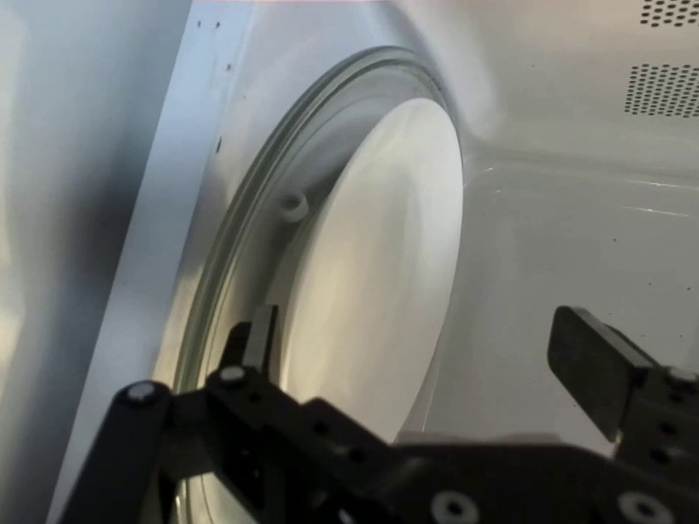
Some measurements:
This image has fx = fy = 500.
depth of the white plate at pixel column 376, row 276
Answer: roughly 24.9 cm
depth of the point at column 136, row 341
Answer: roughly 15.2 cm
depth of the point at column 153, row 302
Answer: roughly 15.2 cm
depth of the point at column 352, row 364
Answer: roughly 24.2 cm
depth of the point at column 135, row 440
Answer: roughly 9.0 cm
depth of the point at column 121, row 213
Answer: roughly 17.1 cm
